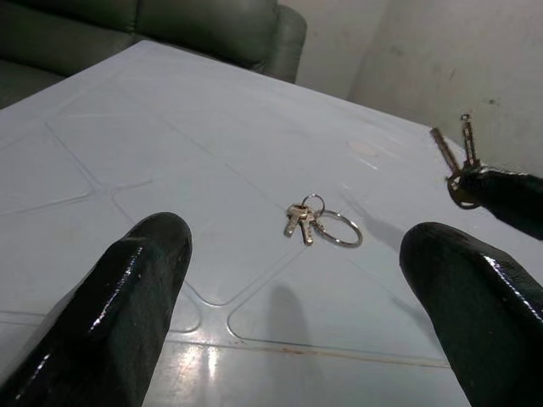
In camera coordinates, pixel column 315, row 231 has a depth of 256 mm.
Ranking pixel column 93, row 214 and pixel column 307, row 200 by depth, the farther comes out as pixel column 307, row 200.
Pixel column 246, row 348 has a depth from the camera of 153 mm.
Comparing how far pixel column 323, row 252 and pixel column 42, row 195 are from the camera, the nearer is pixel column 42, row 195.
Relative to the camera, pixel column 201, row 179 sits at a depth of 271 mm.
Straight-line distance, pixel column 93, row 214 to pixel column 42, row 195: 32 mm.
